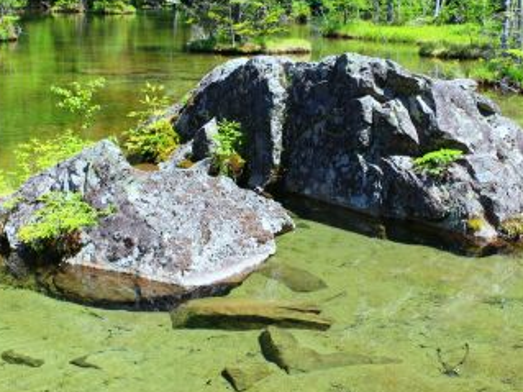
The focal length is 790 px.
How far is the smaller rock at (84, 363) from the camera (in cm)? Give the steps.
Opposite edges: (69, 363), (100, 367)
Real size ≈ 25.0 cm
Size in pixels = √((100 − 69)² + (367 − 363)²) = 31 px
Depth = focal length × real size ÷ size in pixels = 790 × 25.0 ÷ 31 = 637.1 cm
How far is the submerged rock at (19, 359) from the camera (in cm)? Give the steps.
Opposite edges: (0, 353), (43, 364)
Real size ≈ 35.8 cm
Size in pixels = √((43 − 0)² + (364 − 353)²) = 44 px
Depth = focal length × real size ÷ size in pixels = 790 × 35.8 ÷ 44 = 642.8 cm
